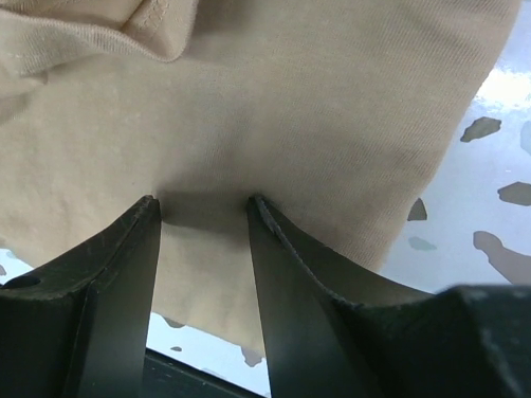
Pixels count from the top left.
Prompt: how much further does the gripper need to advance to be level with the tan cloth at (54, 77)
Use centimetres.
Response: 3.3 cm

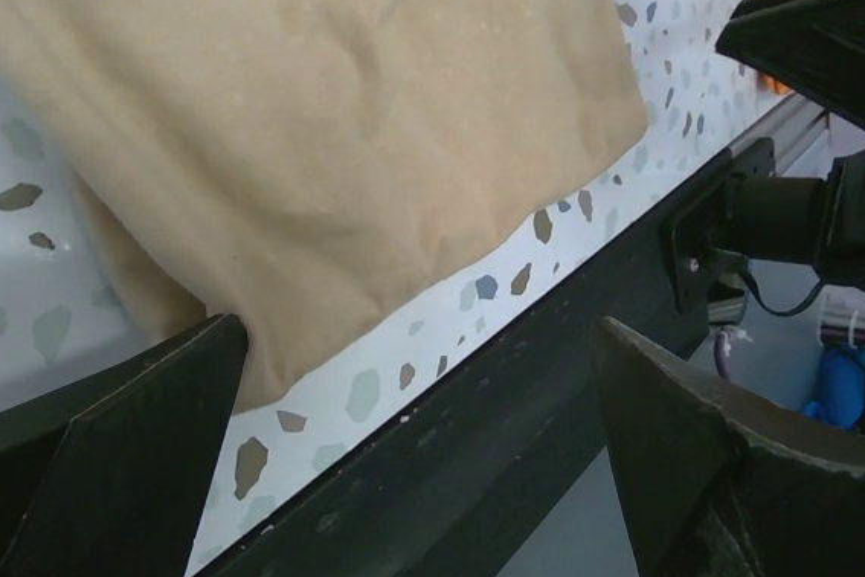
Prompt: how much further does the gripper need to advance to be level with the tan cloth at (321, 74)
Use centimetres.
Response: 8.7 cm

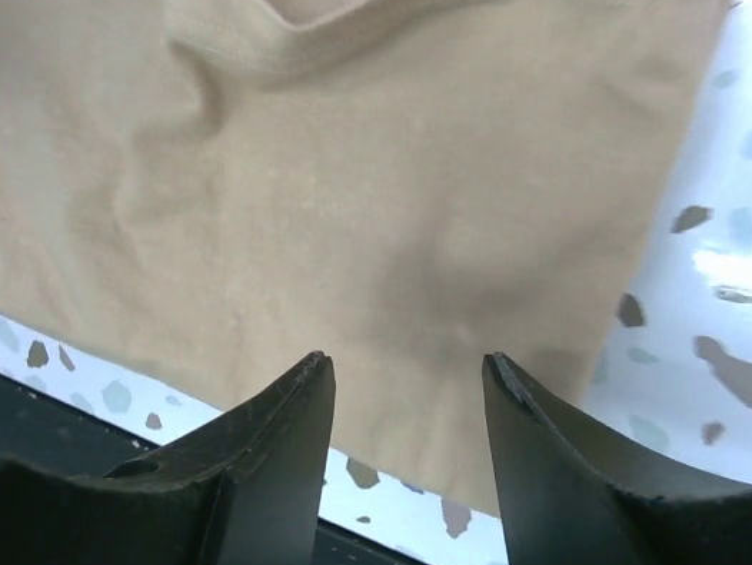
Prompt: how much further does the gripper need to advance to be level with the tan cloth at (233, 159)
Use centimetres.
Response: 7.6 cm

